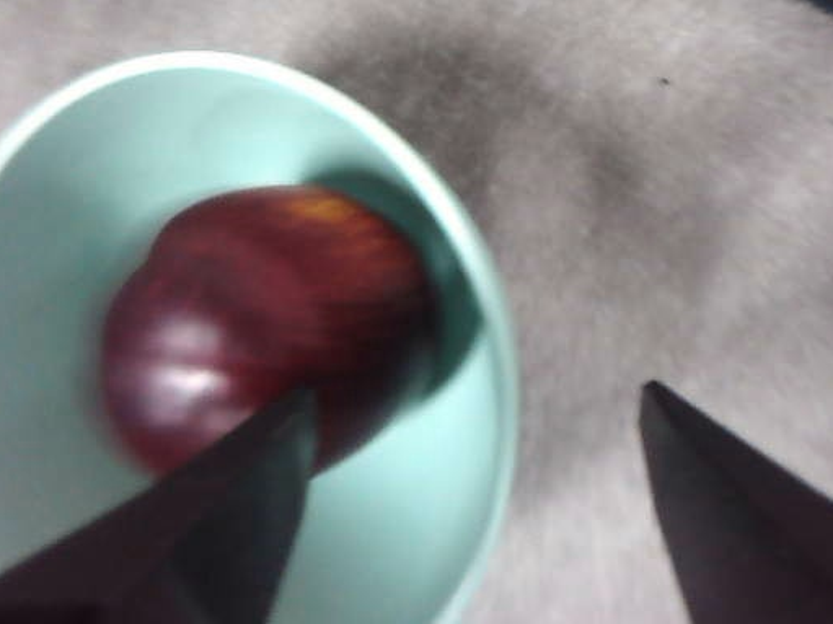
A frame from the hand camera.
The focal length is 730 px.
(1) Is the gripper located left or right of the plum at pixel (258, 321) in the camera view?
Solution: Right.
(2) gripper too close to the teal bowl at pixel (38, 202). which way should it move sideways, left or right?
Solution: Right.
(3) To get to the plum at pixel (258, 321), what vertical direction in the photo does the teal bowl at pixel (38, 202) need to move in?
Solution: Down.
